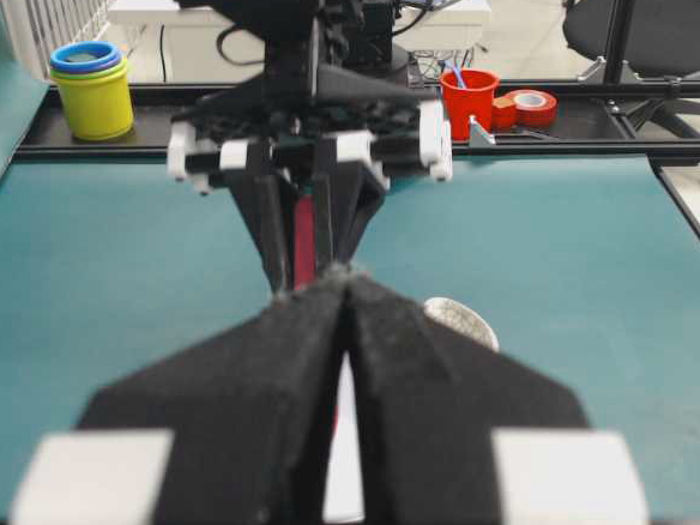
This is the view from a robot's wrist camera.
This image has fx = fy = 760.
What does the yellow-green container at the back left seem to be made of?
Plastic
How far does the red cup at (468,101) sit from pixel (559,161)? Report lengths in inches. Return JSON.
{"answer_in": 4.8}
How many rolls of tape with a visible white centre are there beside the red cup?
One
Does the gap between the lens and the red cup at (468,101) exceed 82 inches? Return JSON.
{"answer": false}
Need to know if pixel (559,161) is further from the camera than pixel (396,427). Return JSON.
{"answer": true}
How far is pixel (553,146) from me, looking through this camera? Report lengths in inches. Return JSON.
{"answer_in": 31.9}
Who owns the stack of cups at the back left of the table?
The photo can't show who owns the stack of cups.
